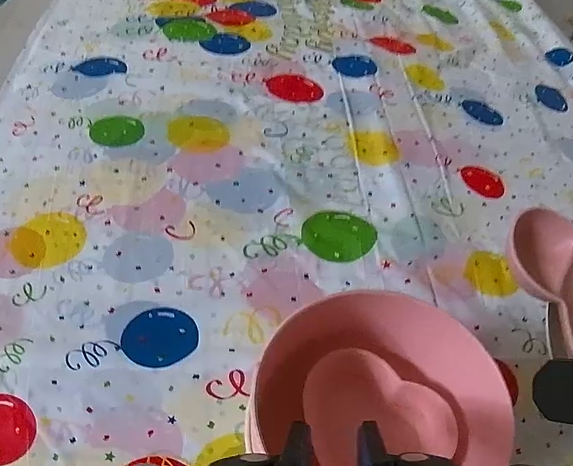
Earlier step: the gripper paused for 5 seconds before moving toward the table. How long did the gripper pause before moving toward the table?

5 seconds

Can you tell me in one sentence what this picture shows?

A pink bowl-like dish sits on a white tablecloth printed with colorful balloons, with part of another pink item at the right edge.

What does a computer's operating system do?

Manages its hardware and software

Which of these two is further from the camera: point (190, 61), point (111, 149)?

Looks like point (190, 61).

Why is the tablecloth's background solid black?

It isn't black; it's white.

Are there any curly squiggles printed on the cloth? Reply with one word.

Yes

